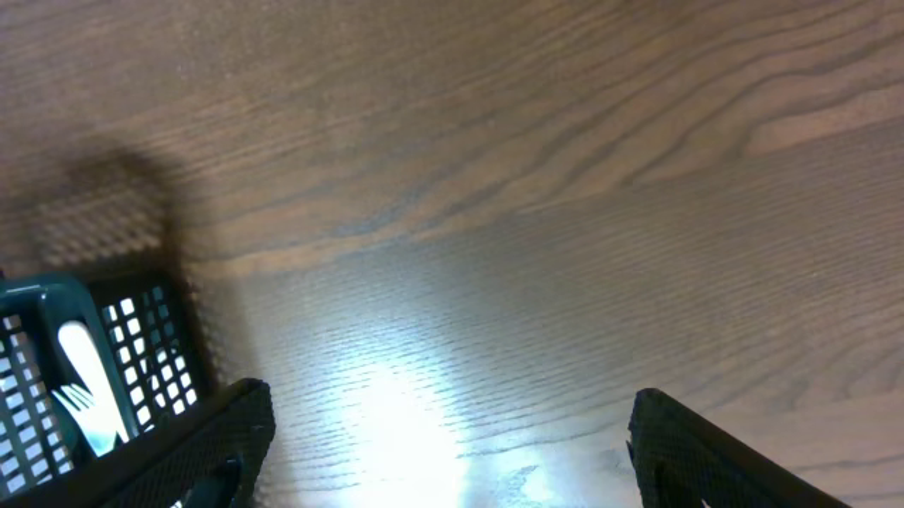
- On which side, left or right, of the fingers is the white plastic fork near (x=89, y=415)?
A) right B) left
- B
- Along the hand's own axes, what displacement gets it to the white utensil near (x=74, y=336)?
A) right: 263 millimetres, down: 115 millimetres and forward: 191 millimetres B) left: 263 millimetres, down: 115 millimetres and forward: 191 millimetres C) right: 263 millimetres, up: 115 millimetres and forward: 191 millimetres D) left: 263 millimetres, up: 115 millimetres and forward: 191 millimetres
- B
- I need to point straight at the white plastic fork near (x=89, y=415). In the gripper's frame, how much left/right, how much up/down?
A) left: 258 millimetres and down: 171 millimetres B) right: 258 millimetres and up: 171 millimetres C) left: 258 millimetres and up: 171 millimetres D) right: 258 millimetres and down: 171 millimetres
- A
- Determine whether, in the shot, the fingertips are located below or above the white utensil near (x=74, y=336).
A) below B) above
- A
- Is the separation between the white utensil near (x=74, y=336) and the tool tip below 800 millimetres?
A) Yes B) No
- A
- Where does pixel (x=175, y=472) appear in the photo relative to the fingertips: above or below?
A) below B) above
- A
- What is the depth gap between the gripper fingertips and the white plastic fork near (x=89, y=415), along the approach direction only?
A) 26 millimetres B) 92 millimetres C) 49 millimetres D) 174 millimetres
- D
